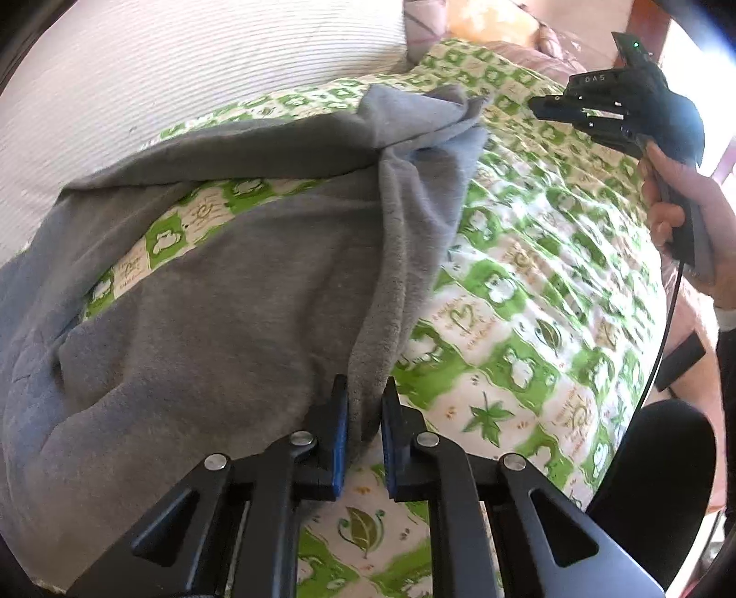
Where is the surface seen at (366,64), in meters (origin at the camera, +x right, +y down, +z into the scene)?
(-0.002, -0.438, 0.392)

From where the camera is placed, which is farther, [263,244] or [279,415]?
[263,244]

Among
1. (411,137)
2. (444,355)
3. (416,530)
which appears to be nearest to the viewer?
(416,530)

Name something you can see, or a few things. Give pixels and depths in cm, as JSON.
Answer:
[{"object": "grey pants", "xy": [238, 322], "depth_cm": 13.5}, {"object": "bed cover", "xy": [529, 322], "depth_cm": 14.9}]

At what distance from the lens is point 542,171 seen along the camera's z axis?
0.816ft

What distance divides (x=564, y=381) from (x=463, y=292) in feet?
0.27

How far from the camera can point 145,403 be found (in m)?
0.10

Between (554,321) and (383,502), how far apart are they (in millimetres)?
144

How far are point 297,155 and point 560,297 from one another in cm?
20.9

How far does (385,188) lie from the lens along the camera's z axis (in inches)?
6.61

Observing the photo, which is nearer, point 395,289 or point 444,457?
point 444,457

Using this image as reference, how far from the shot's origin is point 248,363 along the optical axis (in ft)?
0.41

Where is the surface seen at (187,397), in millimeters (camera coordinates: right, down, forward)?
(-87, 46, 109)

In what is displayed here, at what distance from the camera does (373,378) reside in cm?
11.4

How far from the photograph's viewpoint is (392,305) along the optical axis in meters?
0.13

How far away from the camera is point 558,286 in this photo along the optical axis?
166mm

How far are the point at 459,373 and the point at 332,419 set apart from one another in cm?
7.2

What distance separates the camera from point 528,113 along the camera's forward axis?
324 millimetres
